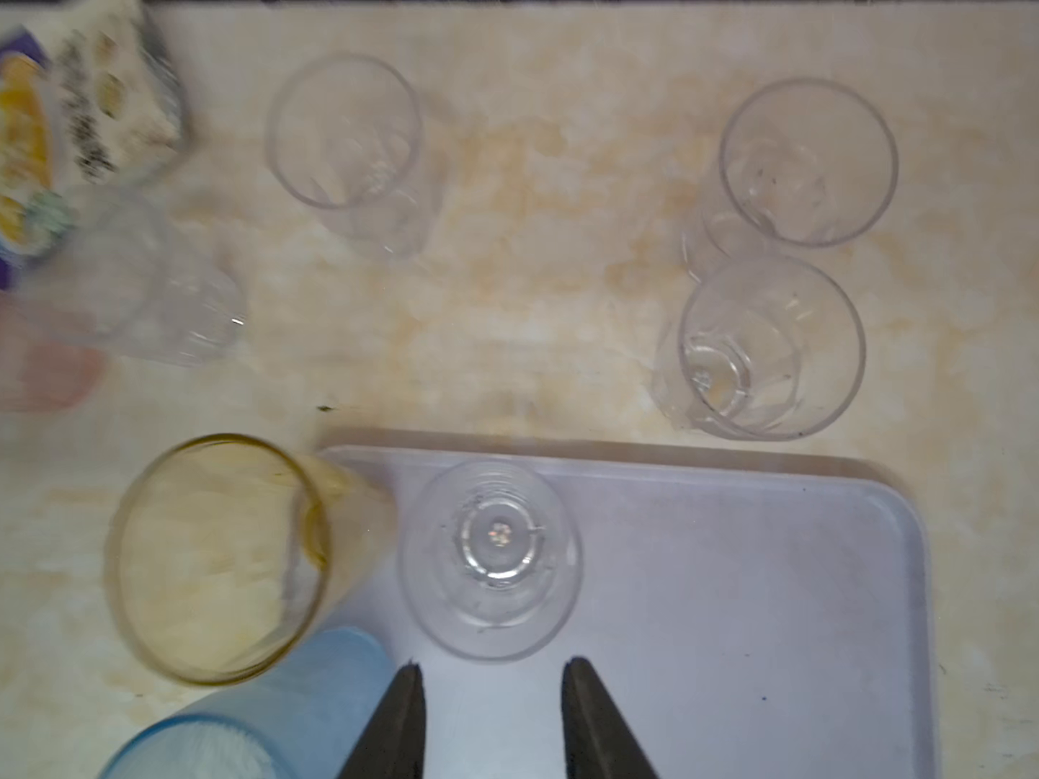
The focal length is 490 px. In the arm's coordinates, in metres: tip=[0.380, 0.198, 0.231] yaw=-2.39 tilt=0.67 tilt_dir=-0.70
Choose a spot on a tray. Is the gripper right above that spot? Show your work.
Tray: at (755, 636)
Going straight down, the gripper lands at: (518, 568)
Offset right in the picture ≈ 0.139 m
Offset up in the picture ≈ -0.037 m
Picture right, in the arm's axes = (cos(yaw), sin(yaw)) = (cos(-2.39), sin(-2.39)) = (-0.731, -0.683)
Picture up, in the arm's axes = (-sin(yaw), cos(yaw)) = (0.683, -0.731)
Move = offset right × picture right + offset up × picture up = 0.139 × (-0.731, -0.683) + (-0.037) × (0.683, -0.731) = (-0.127, -0.068) m
Goal = tip + move = (0.380, 0.198) + (-0.127, -0.068) = (0.253, 0.130) m
Distance to move = √((-0.127)² + (-0.068)²) = 0.144 m
Lined up (within 0.02 m)? 0.144 ≥ 0.02, so no
